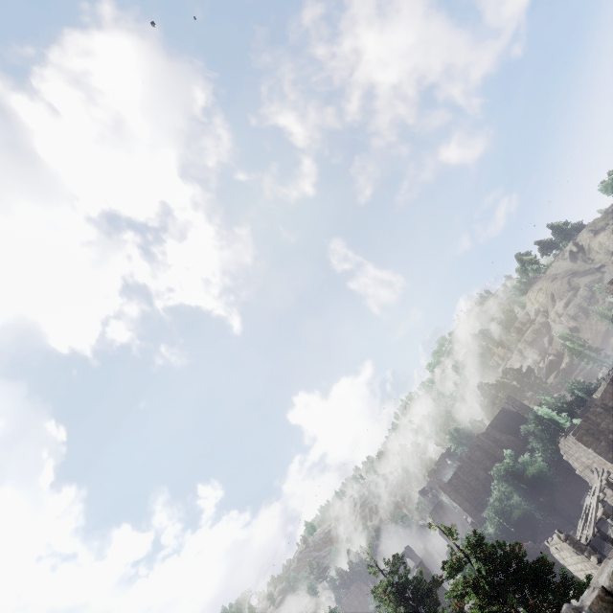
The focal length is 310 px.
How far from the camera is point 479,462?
47.0m

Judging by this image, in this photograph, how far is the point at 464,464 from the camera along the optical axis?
155 feet

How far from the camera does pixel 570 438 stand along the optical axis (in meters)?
27.8

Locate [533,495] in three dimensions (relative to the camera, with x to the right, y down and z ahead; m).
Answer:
(27.21, 22.62, 36.66)

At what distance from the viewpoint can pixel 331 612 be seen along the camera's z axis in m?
29.9

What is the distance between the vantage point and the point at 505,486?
38594mm

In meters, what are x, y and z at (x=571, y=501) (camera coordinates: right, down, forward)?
(35.72, 26.29, 41.34)

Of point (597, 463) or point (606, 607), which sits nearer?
point (606, 607)

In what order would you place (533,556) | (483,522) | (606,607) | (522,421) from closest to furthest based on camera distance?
(606,607) → (533,556) → (483,522) → (522,421)

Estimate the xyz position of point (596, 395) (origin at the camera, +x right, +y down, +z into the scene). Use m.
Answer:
(33.12, 10.13, 35.03)

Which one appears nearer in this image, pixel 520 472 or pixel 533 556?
pixel 533 556

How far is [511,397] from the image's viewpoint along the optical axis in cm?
5375

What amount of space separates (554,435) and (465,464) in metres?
13.2

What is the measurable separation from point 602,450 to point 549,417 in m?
14.7

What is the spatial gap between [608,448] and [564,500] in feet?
74.9

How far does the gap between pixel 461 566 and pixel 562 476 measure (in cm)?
4508

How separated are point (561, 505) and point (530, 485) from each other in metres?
9.83

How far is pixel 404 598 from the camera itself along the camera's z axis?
18422mm

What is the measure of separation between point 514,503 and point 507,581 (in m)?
33.5

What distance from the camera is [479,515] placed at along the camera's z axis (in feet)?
143

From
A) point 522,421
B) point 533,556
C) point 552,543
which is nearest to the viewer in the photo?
point 552,543

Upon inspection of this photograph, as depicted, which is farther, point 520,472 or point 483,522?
point 483,522

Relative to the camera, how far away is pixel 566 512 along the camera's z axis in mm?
40906
